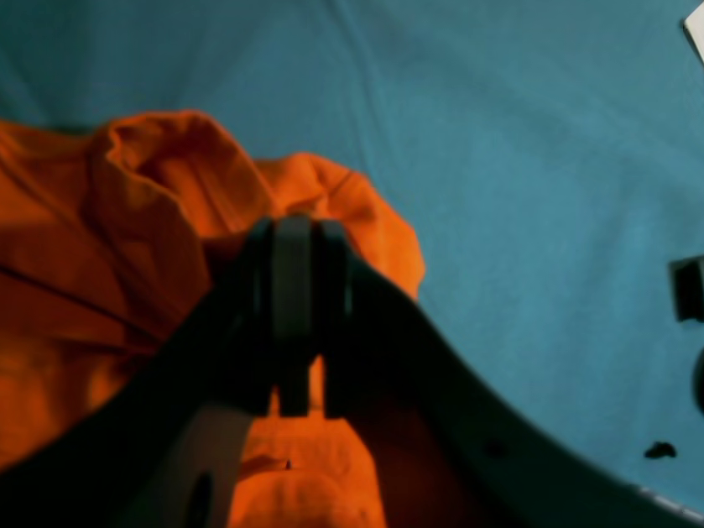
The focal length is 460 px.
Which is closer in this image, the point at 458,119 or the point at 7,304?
the point at 7,304

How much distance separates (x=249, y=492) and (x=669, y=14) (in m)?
0.380

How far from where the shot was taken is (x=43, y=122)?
0.557 ft

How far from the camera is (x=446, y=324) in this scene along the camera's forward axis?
0.237 meters

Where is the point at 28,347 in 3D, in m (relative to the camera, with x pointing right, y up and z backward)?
(-0.108, -0.028, -0.142)

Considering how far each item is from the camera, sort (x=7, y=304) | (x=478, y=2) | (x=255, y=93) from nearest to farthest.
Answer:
1. (x=7, y=304)
2. (x=255, y=93)
3. (x=478, y=2)

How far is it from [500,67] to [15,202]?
24.1 cm

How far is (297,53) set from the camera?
21.4 centimetres

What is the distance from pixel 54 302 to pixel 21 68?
95 millimetres

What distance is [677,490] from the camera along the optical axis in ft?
0.983

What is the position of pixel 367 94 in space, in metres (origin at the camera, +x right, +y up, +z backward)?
(0.006, 0.082, -0.227)

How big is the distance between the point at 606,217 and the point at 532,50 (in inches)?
4.14

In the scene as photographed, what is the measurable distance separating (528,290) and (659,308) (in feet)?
0.337

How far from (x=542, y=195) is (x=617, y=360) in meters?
0.108

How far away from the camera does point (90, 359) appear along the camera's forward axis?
15.0cm

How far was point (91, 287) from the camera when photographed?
147 millimetres

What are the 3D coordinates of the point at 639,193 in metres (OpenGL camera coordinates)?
(0.174, 0.043, -0.299)

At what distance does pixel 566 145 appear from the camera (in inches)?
10.92

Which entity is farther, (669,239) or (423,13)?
(669,239)

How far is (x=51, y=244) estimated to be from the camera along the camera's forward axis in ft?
0.474

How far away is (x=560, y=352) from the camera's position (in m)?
0.266

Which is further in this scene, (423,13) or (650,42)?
(650,42)

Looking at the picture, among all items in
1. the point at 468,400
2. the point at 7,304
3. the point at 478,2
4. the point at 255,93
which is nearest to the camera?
the point at 468,400
